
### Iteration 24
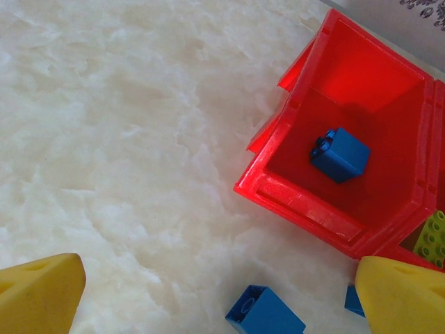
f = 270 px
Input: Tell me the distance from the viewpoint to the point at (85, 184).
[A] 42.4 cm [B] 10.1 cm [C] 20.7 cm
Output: C
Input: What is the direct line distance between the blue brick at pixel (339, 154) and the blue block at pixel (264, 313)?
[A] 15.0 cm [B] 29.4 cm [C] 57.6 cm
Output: A
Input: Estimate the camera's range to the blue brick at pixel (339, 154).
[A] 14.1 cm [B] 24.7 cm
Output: B

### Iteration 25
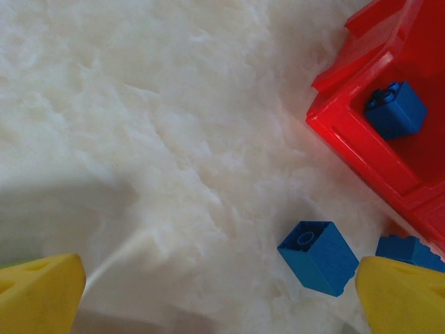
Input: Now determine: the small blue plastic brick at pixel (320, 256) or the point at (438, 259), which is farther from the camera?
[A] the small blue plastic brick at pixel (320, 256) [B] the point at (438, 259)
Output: B
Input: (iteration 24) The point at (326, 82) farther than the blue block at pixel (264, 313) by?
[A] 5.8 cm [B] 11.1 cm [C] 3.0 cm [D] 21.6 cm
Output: B
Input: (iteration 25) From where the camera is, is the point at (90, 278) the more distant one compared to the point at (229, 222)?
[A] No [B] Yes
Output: A
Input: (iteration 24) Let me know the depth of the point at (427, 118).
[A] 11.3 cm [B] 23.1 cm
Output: B
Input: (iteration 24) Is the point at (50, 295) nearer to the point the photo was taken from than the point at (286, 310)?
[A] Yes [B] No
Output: A
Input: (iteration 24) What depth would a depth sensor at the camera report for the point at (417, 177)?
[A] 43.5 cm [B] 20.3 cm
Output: B
